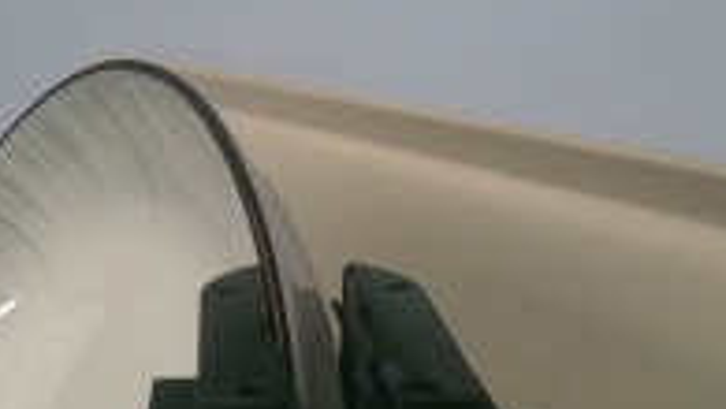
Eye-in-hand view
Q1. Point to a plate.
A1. column 65, row 321

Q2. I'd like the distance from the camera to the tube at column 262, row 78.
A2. not in view

